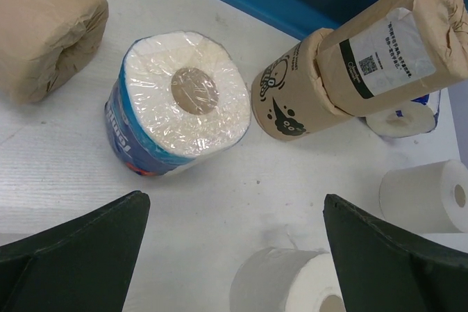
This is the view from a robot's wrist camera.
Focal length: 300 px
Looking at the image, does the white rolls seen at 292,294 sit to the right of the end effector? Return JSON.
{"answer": true}
